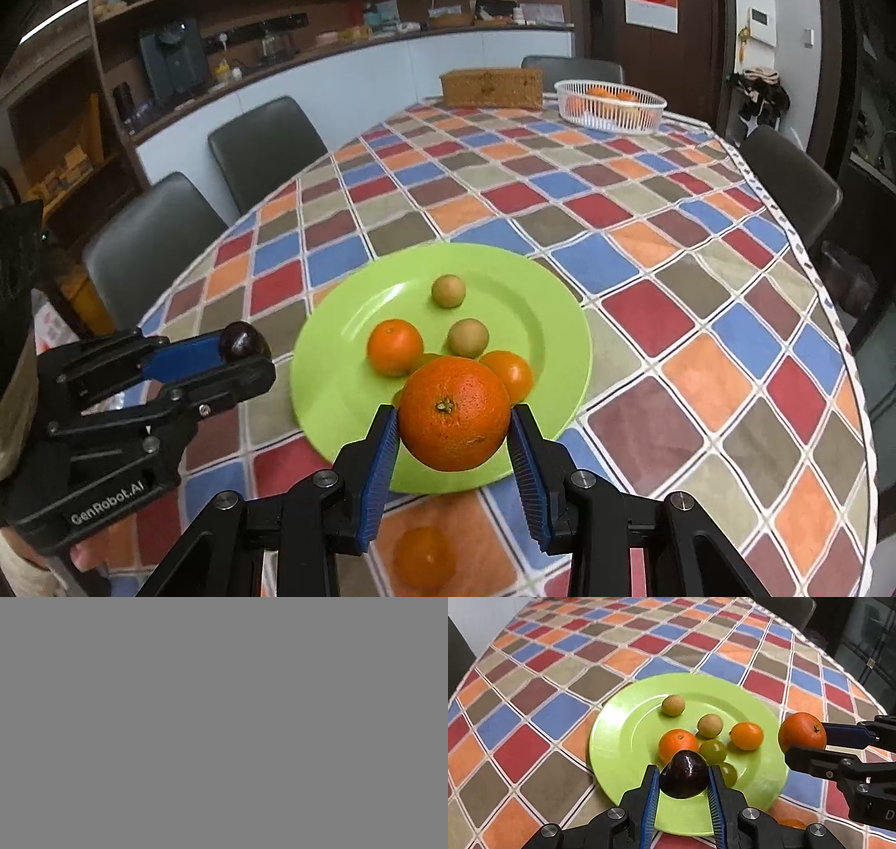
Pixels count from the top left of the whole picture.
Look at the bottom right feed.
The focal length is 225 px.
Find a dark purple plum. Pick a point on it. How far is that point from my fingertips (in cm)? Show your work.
Where the fingertips would meet: at (682, 772), depth: about 13.1 cm
Dark purple plum: at (684, 775), depth: about 10.9 cm
Ahead = object depth - fingertip depth = 10.9 - 13.1 = -2.2 cm
Right of the fingertips: about 0.1 cm
Down from the fingertips: about -0.5 cm
Total distance = sqrt(ahead^2 + right^2 + down^2) = sqrt((-2.2)^2 + 0.1^2 + (-0.5)^2) = 2.3 cm
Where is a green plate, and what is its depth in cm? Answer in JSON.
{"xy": [619, 737], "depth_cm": 23.5}
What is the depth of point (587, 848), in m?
0.061
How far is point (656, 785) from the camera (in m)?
0.112
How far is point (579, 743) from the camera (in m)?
0.239
